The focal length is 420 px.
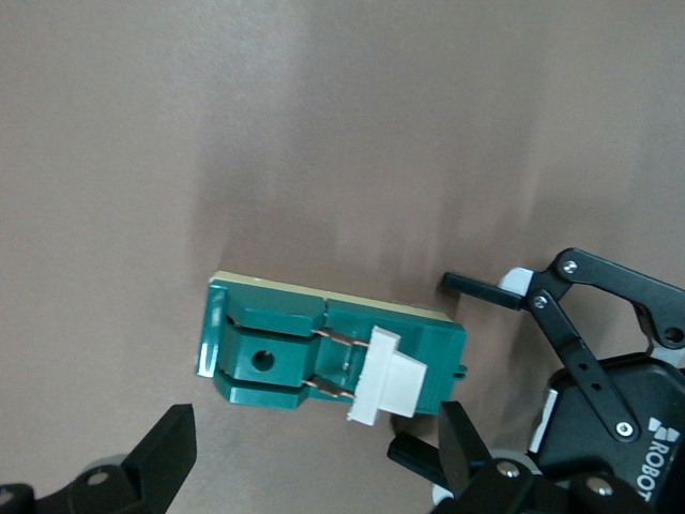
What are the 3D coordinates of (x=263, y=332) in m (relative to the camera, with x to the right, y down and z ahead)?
(-0.032, 0.029, 0.163)

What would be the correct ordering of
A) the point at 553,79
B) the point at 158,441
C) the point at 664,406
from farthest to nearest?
the point at 553,79, the point at 664,406, the point at 158,441

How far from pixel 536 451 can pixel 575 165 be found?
143 millimetres

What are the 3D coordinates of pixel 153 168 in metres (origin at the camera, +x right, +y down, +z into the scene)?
(-0.088, -0.041, 0.189)

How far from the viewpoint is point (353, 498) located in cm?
22.9

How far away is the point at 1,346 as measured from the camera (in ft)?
0.631

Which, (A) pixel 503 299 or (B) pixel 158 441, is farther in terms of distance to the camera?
(A) pixel 503 299

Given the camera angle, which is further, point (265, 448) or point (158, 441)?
point (265, 448)

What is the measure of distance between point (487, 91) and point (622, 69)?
2.89 inches

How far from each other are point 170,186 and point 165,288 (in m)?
0.048

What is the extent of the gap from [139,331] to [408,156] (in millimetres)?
156

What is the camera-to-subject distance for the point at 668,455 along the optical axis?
0.515ft

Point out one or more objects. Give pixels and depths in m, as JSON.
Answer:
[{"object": "handle", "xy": [387, 389], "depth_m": 0.164}]

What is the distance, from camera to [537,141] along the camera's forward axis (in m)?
0.210

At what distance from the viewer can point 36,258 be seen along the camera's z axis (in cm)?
18.8

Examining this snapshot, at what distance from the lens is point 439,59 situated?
0.647ft

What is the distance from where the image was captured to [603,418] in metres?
0.165

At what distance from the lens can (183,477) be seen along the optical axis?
0.138 metres
